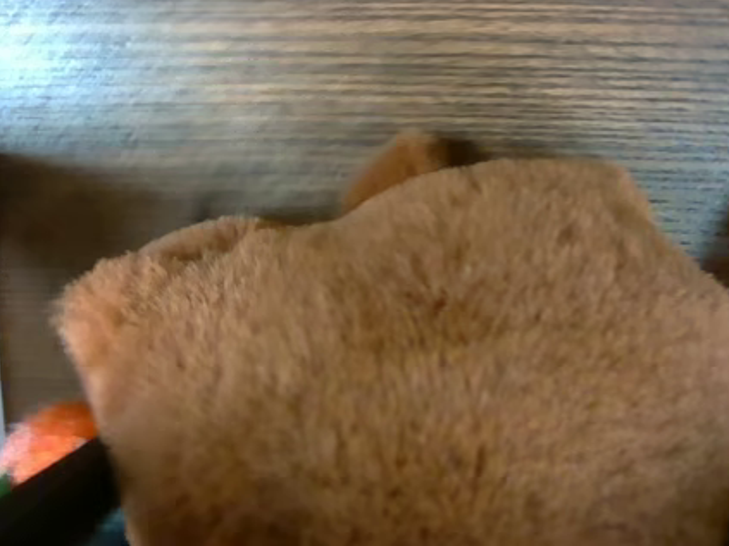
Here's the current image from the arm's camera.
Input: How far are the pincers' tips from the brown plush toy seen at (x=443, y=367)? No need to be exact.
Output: Around 3 centimetres, I'd say.
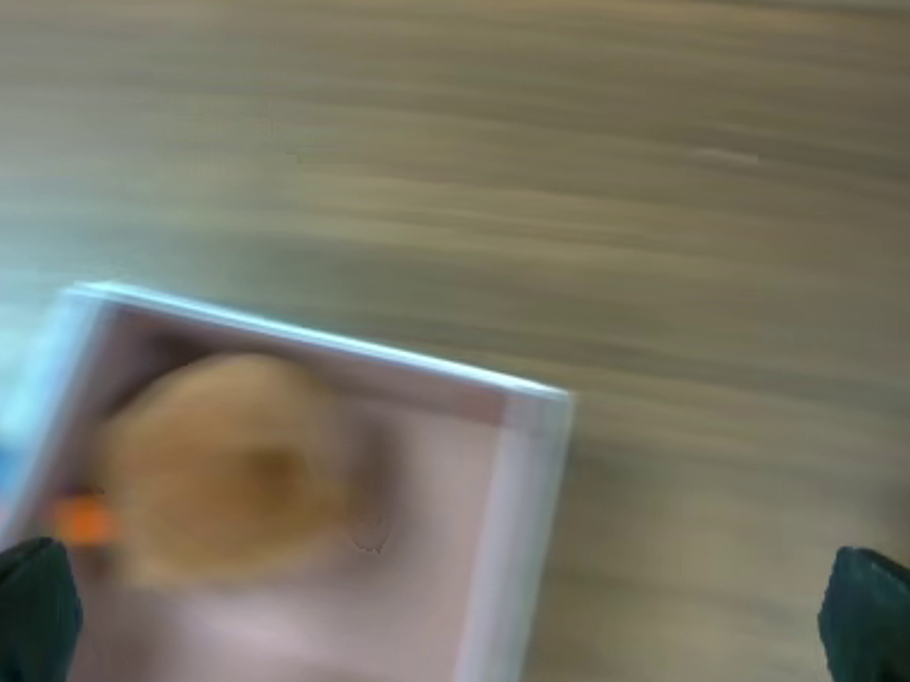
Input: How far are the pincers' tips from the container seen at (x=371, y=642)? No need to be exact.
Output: Around 27 centimetres, I'd say.
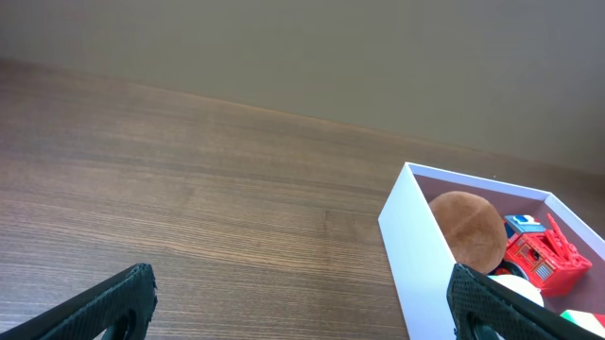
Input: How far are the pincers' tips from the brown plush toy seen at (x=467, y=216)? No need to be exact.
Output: Around 28 centimetres, I'd say.
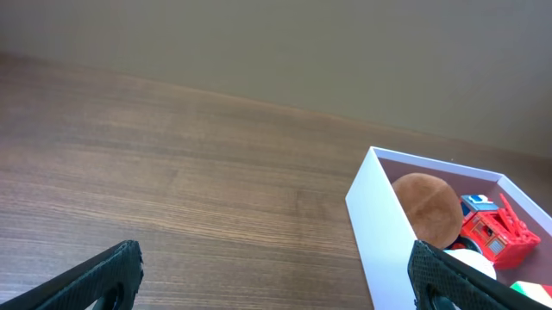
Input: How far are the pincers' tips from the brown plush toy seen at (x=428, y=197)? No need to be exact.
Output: Around 28 centimetres, I'd say.
